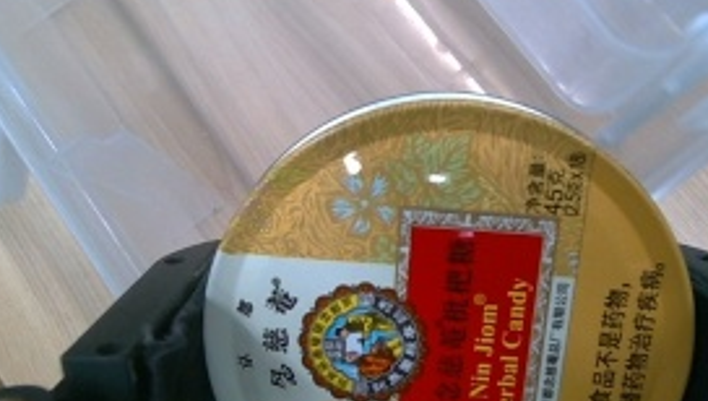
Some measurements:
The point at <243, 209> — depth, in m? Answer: 0.069 m.
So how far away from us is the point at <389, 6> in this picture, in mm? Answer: 260 mm.
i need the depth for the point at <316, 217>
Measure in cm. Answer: 6.7 cm.
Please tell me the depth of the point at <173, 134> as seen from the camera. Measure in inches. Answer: 10.0 in.
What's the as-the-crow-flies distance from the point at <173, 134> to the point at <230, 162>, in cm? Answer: 2.9 cm.
